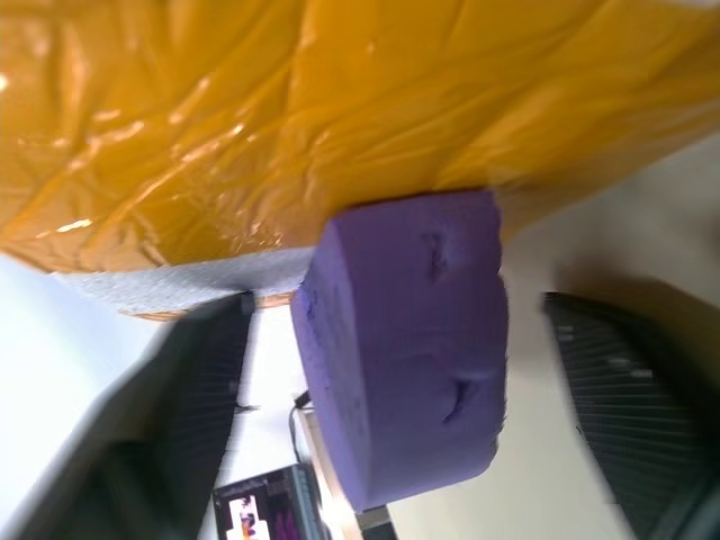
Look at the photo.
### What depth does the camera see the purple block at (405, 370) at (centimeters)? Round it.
~7 centimetres

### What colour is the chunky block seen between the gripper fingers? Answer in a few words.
Dark purple

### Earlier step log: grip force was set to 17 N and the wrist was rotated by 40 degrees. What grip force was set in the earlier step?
The grip force was set to 17 N.

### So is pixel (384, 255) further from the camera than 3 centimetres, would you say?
yes

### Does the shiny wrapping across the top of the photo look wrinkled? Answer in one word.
Yes

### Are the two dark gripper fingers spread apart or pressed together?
The gripper fingers are spread apart.

